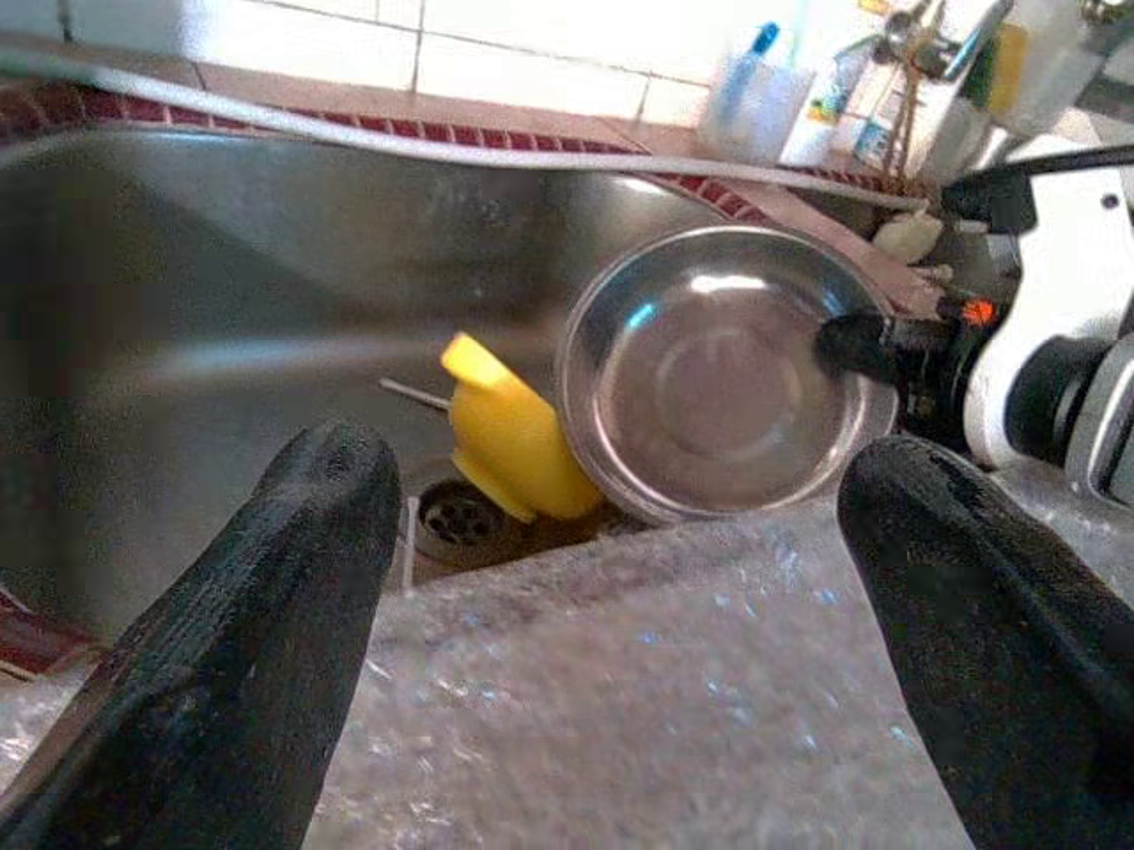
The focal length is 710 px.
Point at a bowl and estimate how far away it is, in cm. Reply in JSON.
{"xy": [718, 374], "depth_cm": 35.5}
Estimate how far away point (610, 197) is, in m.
0.479
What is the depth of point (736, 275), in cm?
36.1
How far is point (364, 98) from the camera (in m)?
0.428
